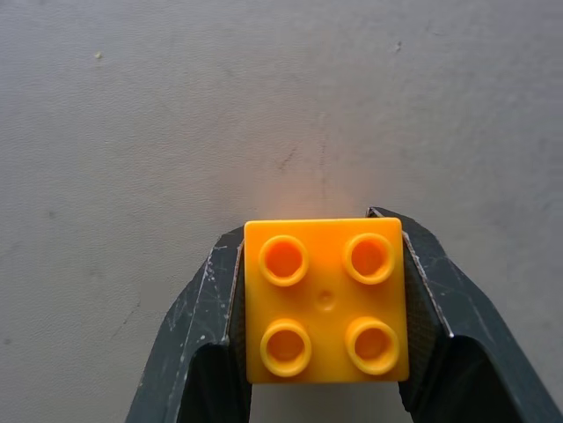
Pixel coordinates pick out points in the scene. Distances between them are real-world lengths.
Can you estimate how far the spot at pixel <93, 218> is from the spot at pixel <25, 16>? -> ~6.9 cm
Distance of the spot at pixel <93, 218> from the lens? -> ~10.5 cm
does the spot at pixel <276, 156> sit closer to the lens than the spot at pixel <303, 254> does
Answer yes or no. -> no
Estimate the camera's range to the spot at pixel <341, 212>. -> ~10.5 cm
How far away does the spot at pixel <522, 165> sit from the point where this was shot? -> ~11.0 cm
